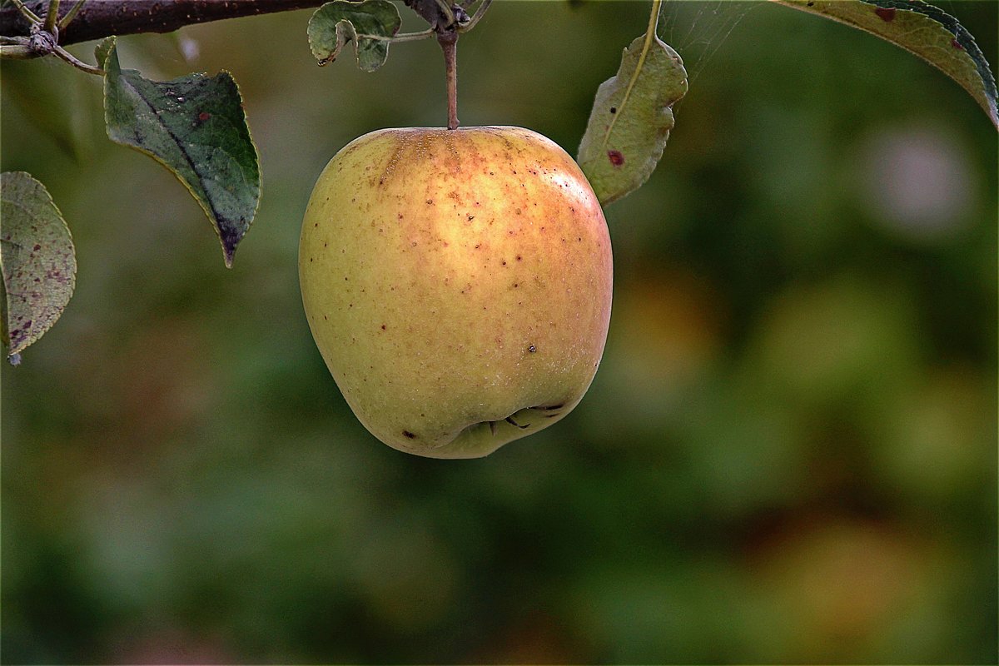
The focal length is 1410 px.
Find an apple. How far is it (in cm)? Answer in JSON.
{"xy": [454, 285], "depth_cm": 31.1}
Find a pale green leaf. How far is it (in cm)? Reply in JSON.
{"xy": [633, 119], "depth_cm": 34.9}
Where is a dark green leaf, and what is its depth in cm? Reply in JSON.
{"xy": [190, 138], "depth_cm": 30.5}
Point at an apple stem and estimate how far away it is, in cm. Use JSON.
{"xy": [450, 73], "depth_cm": 32.9}
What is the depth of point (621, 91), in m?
0.347
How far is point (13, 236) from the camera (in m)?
0.326
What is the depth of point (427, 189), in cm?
31.4
